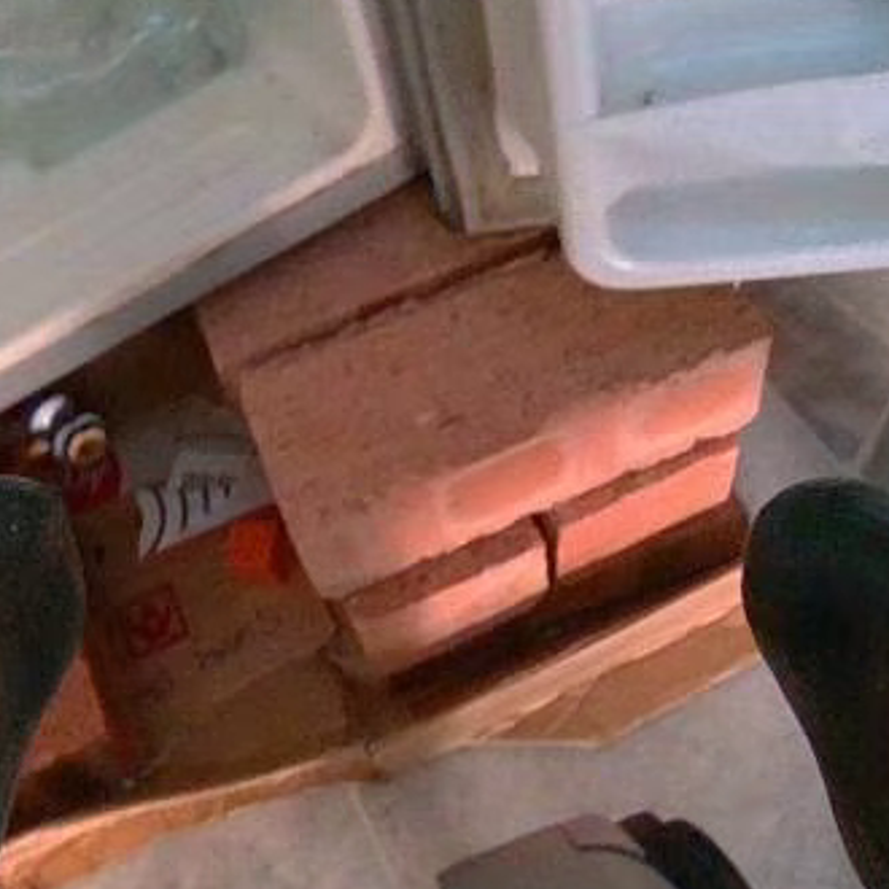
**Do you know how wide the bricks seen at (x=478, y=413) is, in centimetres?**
Approximately 9.5 cm.

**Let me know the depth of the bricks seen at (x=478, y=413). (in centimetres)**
Approximately 41.3 cm.

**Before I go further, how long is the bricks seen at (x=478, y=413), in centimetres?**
Approximately 19.0 cm.

